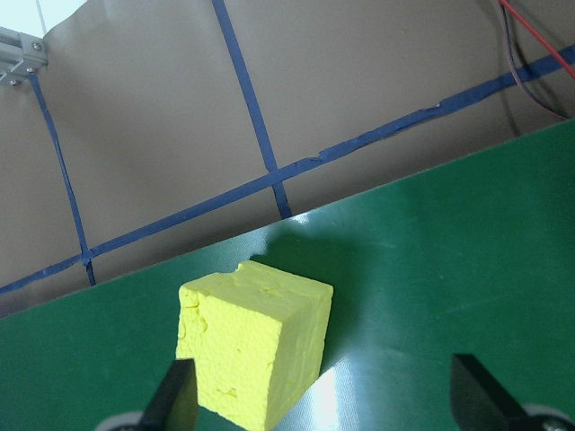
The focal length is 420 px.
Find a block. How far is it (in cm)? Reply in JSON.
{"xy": [257, 355], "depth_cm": 20.3}
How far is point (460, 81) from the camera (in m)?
0.265
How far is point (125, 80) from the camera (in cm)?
39.8
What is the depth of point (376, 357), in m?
0.230
